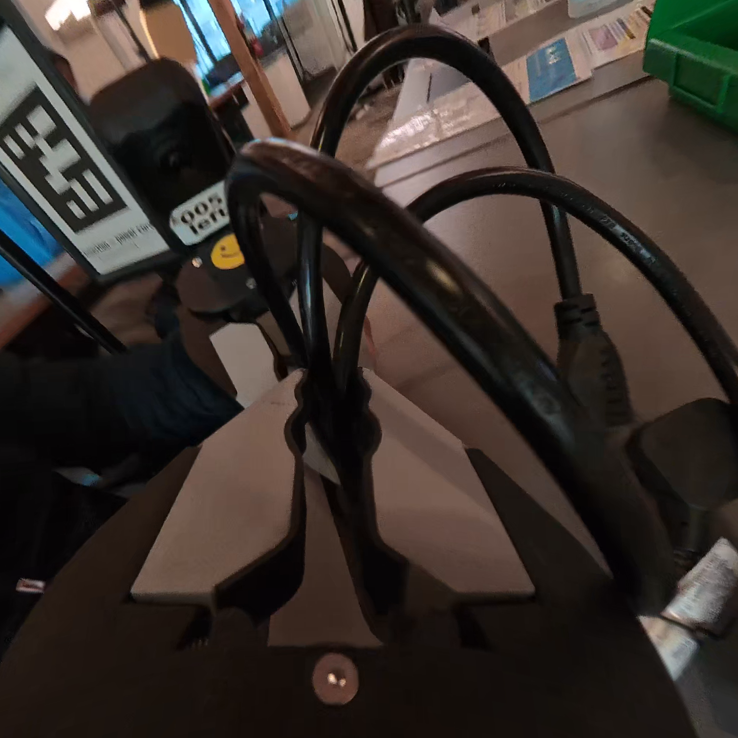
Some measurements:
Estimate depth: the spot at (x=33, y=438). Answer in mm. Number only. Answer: 335
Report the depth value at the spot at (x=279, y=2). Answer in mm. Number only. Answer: 5303
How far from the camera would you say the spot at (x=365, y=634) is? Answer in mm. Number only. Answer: 170
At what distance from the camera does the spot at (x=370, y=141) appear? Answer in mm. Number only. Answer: 3567
